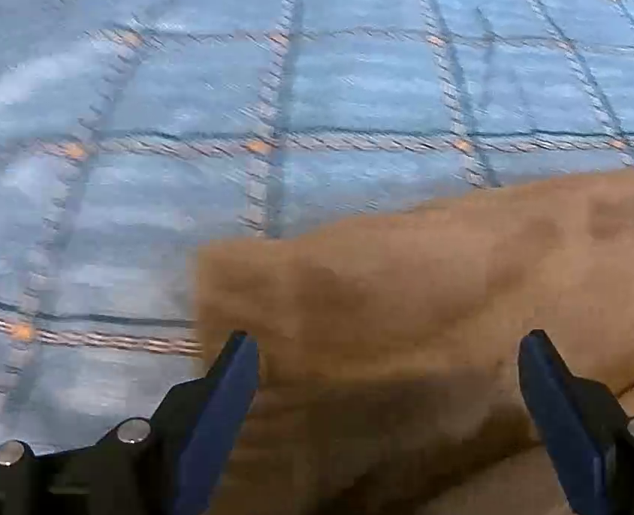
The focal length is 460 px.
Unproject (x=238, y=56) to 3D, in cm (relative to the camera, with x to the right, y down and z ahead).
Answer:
(-6.6, -15.7, 34.1)

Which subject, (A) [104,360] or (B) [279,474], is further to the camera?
(A) [104,360]

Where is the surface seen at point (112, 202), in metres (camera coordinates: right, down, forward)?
(-0.127, -0.032, 0.266)

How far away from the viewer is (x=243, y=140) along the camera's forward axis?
291mm

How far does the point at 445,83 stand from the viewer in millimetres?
326

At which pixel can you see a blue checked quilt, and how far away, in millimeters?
(315, 45), 350 millimeters

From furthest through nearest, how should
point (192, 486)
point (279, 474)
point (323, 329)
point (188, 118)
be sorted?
point (188, 118) → point (323, 329) → point (279, 474) → point (192, 486)

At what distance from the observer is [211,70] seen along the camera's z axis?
1.084ft

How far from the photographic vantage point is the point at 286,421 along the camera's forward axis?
0.554 feet

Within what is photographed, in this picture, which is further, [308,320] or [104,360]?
[104,360]

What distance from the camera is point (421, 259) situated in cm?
20.6

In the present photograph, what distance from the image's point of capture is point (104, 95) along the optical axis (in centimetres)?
31.4

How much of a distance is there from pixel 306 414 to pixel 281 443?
15 millimetres

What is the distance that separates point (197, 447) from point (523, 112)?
324 millimetres

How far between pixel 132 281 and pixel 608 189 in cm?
27.2

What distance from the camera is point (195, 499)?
0.244 ft

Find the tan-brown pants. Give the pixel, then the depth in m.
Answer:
[503,315], 0.197 m

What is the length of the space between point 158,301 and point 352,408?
4.69 inches

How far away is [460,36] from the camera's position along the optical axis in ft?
1.190
